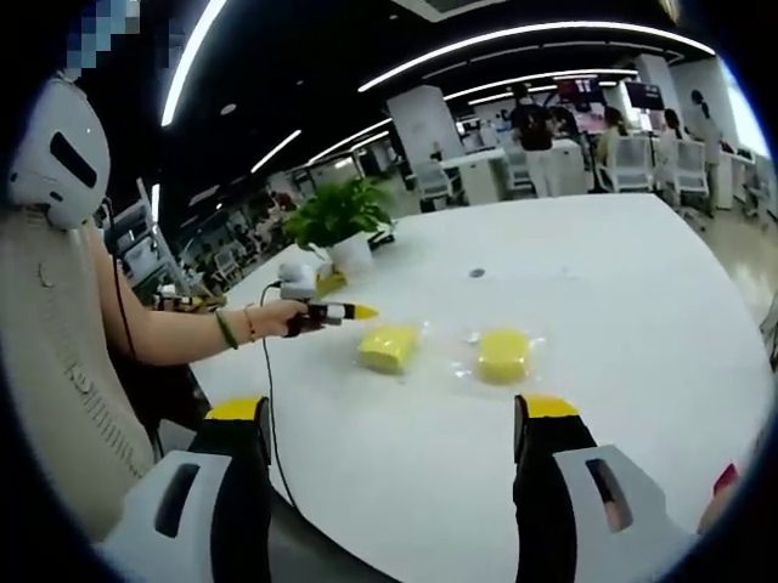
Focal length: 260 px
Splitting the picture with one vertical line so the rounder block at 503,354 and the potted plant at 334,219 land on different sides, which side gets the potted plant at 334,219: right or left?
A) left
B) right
A)
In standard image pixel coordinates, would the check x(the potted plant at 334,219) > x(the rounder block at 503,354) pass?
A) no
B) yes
A)
